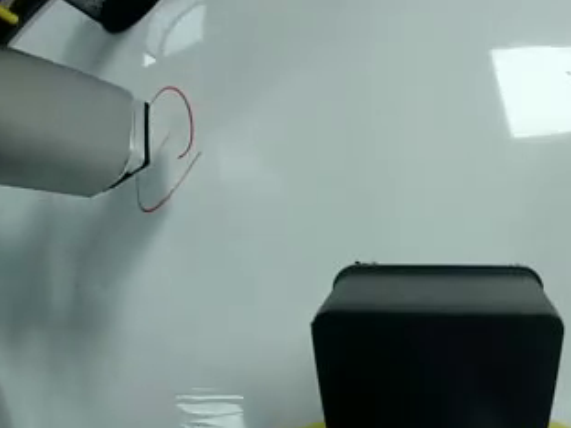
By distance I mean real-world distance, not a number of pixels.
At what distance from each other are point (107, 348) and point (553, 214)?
291 millimetres

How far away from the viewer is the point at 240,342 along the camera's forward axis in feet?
0.668

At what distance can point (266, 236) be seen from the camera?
202 millimetres

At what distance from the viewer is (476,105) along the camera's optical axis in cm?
16.8

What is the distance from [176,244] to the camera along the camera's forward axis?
0.225 m

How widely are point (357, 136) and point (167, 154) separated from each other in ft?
0.394

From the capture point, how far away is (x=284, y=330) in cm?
19.4

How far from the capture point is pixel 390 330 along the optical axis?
0.066 m

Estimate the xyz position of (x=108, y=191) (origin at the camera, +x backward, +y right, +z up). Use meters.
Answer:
(-0.255, -0.128, 0.020)

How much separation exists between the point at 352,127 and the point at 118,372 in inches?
8.72

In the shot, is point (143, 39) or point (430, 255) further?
point (143, 39)

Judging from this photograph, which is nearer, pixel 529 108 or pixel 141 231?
pixel 529 108

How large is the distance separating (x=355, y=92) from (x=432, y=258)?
0.308ft

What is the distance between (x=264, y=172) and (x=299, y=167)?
0.020m

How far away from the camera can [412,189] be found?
0.576 feet

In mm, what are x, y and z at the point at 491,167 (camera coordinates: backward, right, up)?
(-162, 95, 25)

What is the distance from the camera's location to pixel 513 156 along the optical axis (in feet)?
0.521

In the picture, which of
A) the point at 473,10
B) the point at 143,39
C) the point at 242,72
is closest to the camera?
the point at 473,10

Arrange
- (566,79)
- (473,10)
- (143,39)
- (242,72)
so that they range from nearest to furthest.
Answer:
(566,79)
(473,10)
(242,72)
(143,39)

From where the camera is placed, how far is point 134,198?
0.797 feet

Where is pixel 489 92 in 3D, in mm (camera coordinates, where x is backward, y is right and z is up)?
(-166, 95, 65)

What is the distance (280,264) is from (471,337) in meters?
0.141

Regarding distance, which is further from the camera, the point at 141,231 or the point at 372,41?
the point at 141,231
